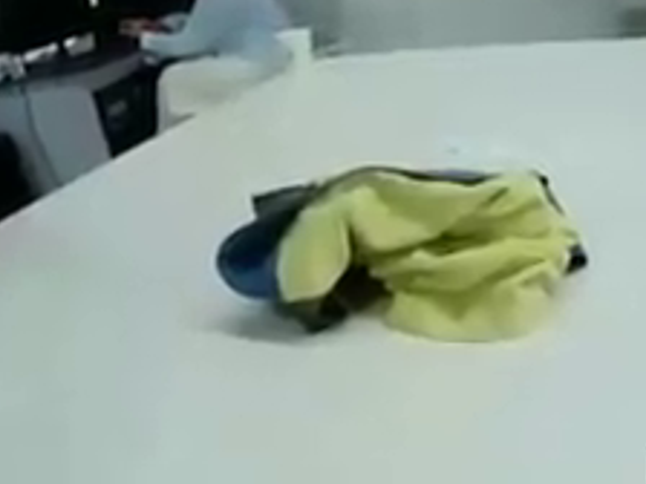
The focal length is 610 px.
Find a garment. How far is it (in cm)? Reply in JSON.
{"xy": [413, 249], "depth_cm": 35.7}
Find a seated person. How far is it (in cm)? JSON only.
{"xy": [211, 12], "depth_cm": 224.7}
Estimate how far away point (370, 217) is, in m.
0.362
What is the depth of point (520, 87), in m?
0.801
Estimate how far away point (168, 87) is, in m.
2.253
